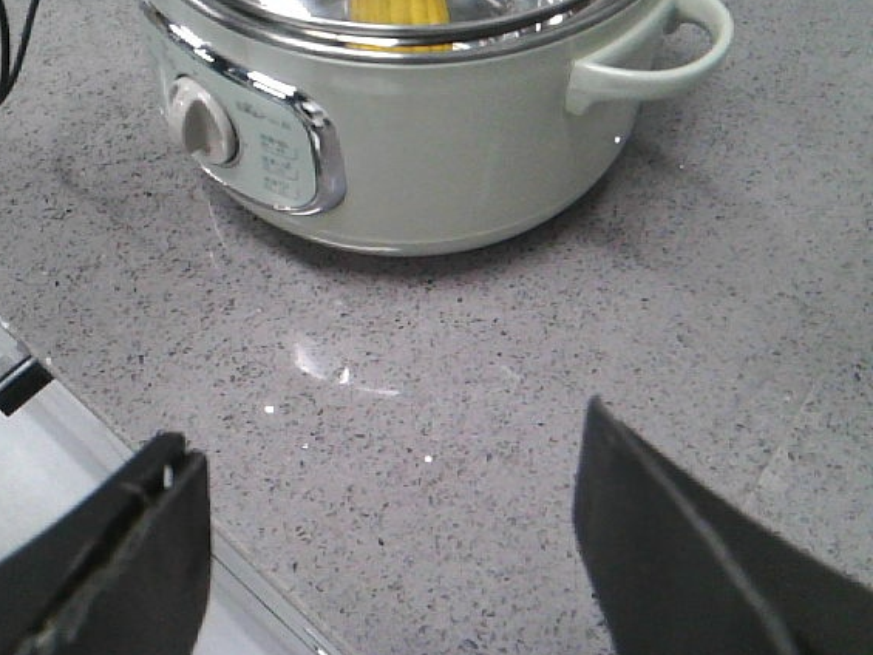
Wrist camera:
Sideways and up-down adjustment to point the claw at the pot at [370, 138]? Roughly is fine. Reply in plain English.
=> The offset is 6 millimeters to the left and 17 millimeters up.
